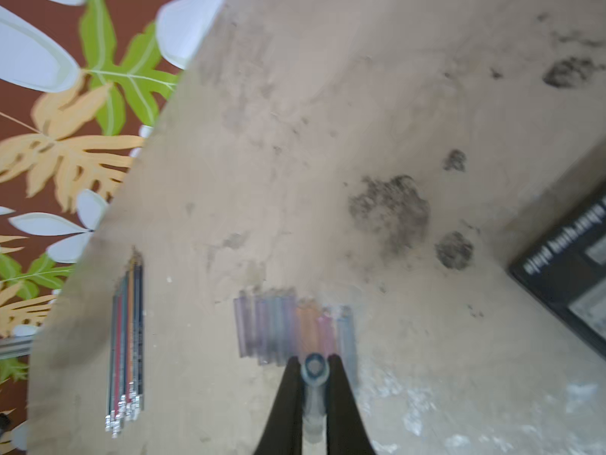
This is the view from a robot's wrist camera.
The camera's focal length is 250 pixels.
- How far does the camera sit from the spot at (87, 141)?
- ~16.4 in.
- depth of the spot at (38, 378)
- ~24.3 in.
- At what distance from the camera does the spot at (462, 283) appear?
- ~5.4 in.
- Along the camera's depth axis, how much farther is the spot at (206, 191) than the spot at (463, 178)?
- ~5.9 in.
